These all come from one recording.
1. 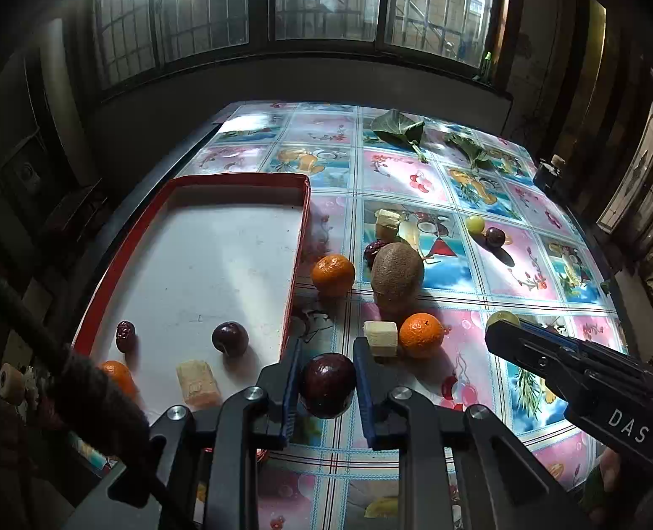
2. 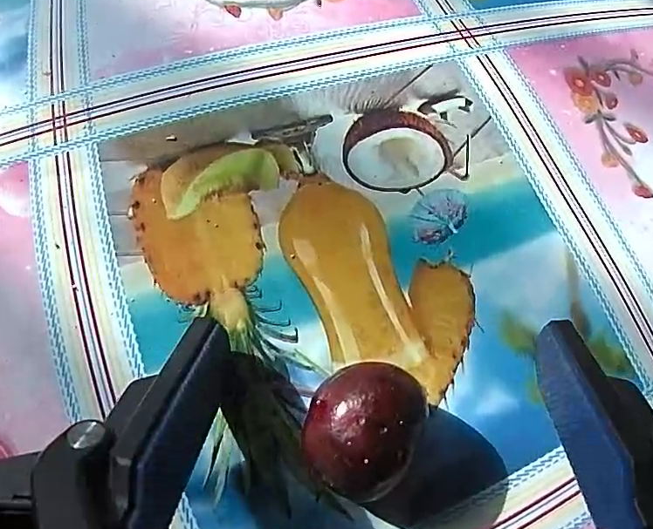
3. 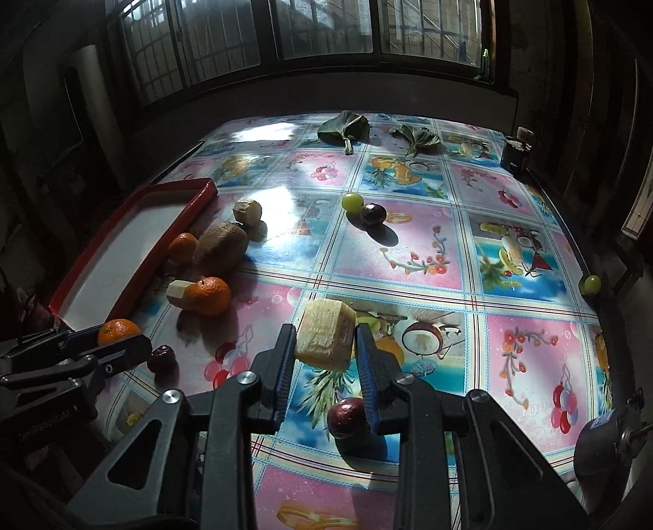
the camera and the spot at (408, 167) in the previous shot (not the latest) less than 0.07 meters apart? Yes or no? No.
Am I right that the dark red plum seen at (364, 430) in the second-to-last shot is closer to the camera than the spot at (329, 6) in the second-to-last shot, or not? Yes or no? Yes.
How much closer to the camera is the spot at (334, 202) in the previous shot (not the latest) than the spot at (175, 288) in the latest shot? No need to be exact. 0.06 meters.
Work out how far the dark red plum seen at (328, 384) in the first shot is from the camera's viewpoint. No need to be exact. Approximately 0.09 meters.
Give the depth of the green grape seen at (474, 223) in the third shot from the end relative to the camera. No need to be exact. Approximately 0.28 meters.
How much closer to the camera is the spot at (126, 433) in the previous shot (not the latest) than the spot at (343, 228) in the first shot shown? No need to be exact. 0.20 meters.
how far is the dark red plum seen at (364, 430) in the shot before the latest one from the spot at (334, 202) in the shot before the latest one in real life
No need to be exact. Approximately 0.07 meters.
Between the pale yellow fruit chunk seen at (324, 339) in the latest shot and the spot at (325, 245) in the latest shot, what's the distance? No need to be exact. Approximately 0.16 meters.
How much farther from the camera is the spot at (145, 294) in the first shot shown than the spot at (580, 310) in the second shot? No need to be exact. 0.07 meters.
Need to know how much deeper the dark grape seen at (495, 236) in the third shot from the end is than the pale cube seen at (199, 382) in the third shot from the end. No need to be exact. Approximately 0.12 meters.
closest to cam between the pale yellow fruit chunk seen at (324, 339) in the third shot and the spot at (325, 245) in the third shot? The pale yellow fruit chunk seen at (324, 339) in the third shot.
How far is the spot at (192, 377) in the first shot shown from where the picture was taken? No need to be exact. Approximately 0.14 meters.
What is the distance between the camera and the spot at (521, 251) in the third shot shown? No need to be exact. Approximately 0.22 meters.
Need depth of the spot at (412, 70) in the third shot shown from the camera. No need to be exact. Approximately 0.87 meters.
